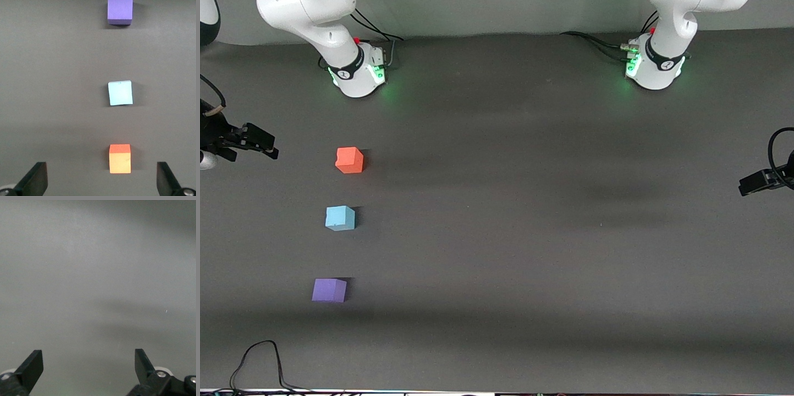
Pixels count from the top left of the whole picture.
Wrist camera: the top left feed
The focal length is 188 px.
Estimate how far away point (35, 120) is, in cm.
58.6
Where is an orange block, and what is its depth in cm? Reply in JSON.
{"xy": [120, 158], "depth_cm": 52.7}
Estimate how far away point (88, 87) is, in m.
0.56
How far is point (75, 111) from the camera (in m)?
0.57
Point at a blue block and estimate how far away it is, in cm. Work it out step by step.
Position in the image: (120, 92)
Opposite edges: (119, 81), (121, 105)
Span in pixels = sqrt((121 - 119)**2 + (105 - 81)**2) = 24 px
True span ~ 6.2 cm
Distance = focal length * true span / span in pixels = 188 * 6.2 / 24 = 48.6 cm
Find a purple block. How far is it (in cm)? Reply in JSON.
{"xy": [120, 8], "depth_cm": 45.8}
